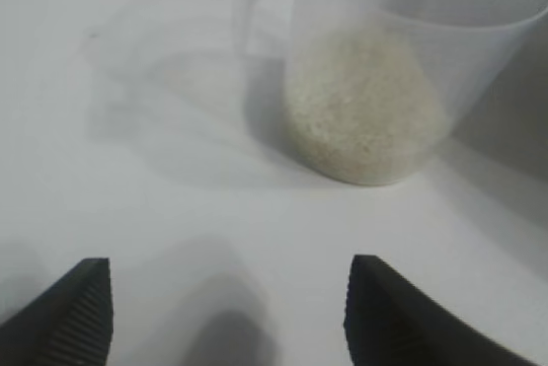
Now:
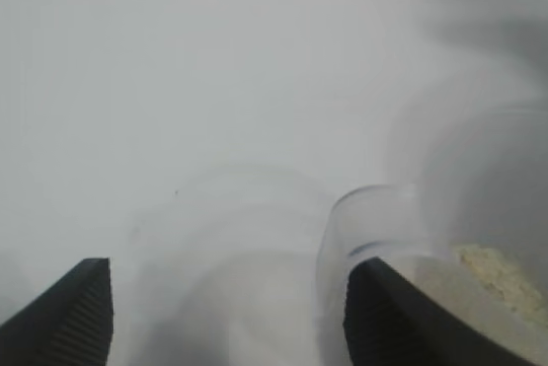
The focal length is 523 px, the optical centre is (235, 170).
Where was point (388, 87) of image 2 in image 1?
out of view
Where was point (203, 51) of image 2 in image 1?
out of view
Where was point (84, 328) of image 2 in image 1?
on the gripper
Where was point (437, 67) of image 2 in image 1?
out of view
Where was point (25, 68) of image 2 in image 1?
out of view
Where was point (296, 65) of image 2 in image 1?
out of view
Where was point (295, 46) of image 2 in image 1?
out of view
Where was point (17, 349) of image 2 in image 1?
on the gripper
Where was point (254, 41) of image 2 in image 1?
out of view
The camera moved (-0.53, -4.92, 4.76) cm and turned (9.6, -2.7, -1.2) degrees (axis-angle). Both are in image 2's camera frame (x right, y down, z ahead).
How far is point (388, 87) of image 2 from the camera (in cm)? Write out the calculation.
In image 1: out of view, so can't triangulate
Depth by eye: about 26.3 cm
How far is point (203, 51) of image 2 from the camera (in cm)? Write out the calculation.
In image 1: out of view, so can't triangulate
Depth by eye: about 28.8 cm
